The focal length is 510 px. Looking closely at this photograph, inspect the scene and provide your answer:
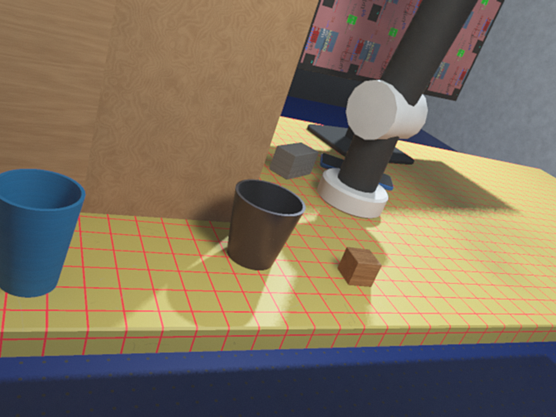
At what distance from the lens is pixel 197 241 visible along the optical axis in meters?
0.574

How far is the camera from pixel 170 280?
49.5cm

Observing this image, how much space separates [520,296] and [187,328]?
50.4 cm

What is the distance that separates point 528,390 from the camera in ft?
5.596

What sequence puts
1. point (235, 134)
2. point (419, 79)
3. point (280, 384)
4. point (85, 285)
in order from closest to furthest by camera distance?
1. point (85, 285)
2. point (235, 134)
3. point (419, 79)
4. point (280, 384)

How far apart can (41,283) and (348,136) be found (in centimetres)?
84.4

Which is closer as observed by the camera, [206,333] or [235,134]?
[206,333]

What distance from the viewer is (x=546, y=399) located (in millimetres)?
1697

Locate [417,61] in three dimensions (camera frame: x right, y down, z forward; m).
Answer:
(0.190, -0.200, 0.694)

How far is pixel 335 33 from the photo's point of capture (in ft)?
3.109

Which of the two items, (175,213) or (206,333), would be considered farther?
(175,213)

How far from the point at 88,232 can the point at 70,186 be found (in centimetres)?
11.1

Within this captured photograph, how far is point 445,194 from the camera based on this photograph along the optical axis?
1.038 meters

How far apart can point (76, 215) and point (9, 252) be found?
56 millimetres

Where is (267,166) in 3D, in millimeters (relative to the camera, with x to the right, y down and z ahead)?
(-18, -70, 853)

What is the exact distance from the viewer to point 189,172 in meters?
0.577

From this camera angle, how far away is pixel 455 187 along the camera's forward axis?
110.4cm
